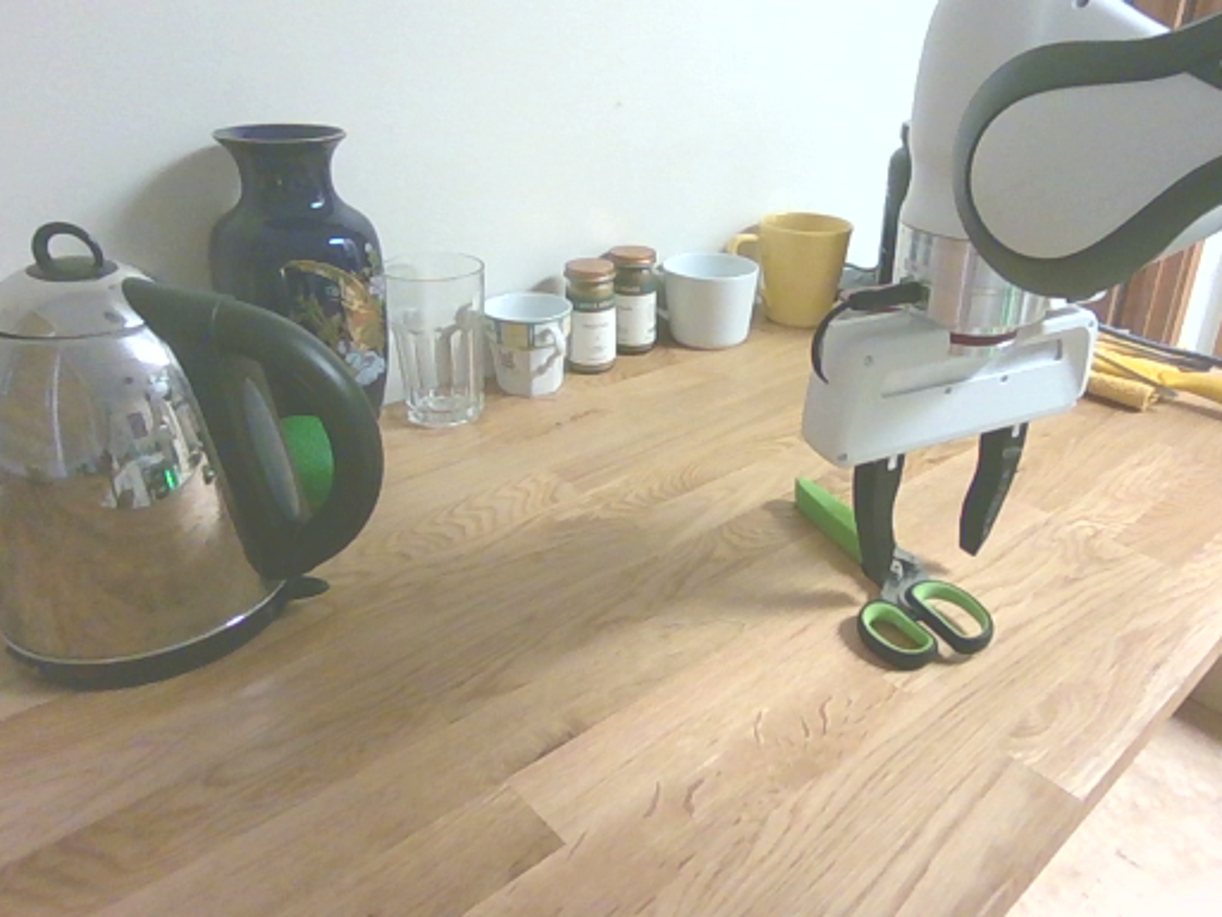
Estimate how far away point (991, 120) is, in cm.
36.9
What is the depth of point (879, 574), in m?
0.576
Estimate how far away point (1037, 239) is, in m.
0.367
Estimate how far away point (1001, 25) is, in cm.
44.3
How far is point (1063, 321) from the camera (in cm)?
54.4
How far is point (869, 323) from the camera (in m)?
0.502
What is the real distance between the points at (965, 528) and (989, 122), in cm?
32.9
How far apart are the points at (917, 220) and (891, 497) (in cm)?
16.2
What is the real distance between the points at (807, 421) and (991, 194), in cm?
18.4
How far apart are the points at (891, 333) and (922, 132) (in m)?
0.104
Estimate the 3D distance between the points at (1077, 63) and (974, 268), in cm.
14.9
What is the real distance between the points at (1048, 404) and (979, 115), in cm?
25.5
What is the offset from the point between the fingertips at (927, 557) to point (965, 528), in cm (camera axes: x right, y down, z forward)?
3.0, -1.6, 2.1
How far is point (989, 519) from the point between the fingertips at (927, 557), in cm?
4.7
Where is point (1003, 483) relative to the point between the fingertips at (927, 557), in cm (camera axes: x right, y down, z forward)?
4.8, -4.9, -0.8
